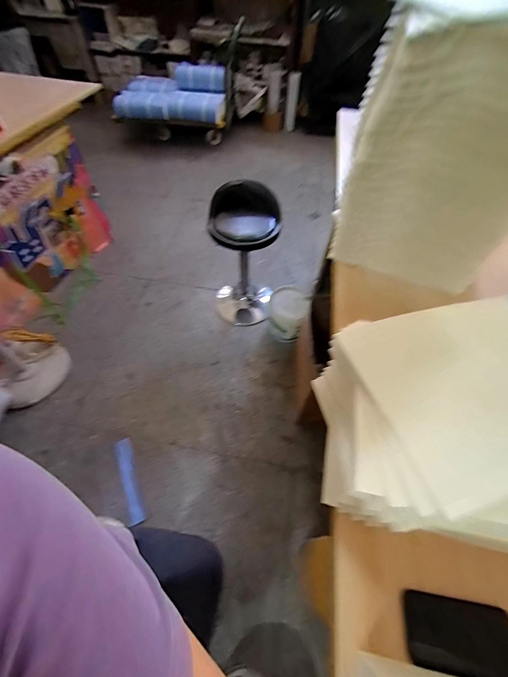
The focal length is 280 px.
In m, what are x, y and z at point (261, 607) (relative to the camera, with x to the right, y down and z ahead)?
(0.031, 1.092, 1.154)

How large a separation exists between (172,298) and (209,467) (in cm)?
112.4

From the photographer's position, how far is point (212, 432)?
1.454 metres

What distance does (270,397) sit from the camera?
5.121 feet

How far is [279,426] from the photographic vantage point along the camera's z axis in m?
1.466

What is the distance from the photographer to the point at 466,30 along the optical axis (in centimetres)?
47.9

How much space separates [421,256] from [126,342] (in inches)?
62.31

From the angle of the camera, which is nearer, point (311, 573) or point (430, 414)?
point (430, 414)

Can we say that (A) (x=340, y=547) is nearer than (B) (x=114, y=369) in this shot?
Yes

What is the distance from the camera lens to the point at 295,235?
7.419 feet

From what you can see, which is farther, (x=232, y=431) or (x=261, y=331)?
(x=261, y=331)

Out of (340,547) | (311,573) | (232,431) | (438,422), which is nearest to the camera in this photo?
(438,422)

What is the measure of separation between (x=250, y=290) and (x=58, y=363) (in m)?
1.204

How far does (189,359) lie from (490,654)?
1.502m

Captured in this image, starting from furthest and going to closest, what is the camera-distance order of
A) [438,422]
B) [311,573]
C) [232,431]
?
[232,431] > [311,573] > [438,422]

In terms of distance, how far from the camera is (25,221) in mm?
1515

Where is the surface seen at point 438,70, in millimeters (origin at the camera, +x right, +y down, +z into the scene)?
(338, -492, 522)

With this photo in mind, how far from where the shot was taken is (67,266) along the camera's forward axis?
1.954 m

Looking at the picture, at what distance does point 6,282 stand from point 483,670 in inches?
87.68

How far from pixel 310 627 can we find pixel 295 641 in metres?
0.075

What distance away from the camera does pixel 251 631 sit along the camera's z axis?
114.0 centimetres

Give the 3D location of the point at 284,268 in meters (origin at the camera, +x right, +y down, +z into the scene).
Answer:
(0.242, -0.556, 2.274)

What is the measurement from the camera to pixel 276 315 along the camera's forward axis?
1683mm
